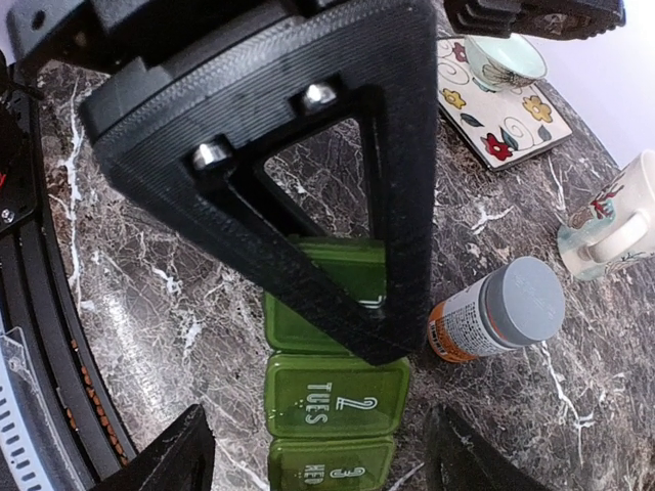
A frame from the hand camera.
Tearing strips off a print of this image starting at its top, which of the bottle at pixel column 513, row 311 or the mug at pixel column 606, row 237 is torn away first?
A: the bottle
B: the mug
B
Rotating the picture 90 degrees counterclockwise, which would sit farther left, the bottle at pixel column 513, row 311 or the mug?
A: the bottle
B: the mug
B
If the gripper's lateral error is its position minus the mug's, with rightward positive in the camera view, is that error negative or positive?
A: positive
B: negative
B
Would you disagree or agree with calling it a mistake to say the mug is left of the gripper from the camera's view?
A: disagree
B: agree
B
